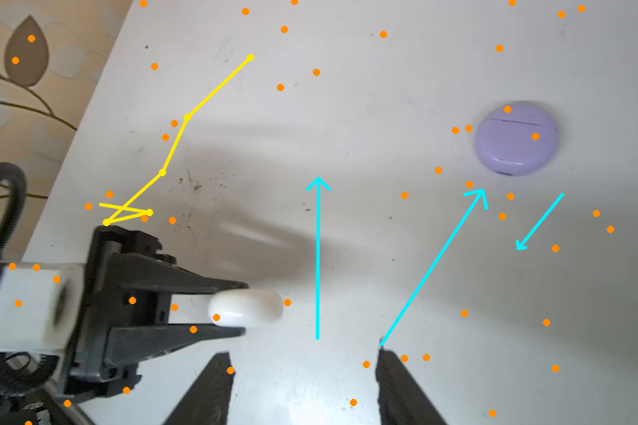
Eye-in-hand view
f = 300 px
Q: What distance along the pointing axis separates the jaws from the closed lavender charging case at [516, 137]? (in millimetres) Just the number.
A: 138
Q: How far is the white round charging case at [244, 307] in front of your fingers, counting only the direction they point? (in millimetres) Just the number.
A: 77
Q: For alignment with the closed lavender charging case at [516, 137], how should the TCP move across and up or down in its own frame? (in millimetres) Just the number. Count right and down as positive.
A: 147, -29
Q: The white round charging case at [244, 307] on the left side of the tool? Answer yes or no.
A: yes
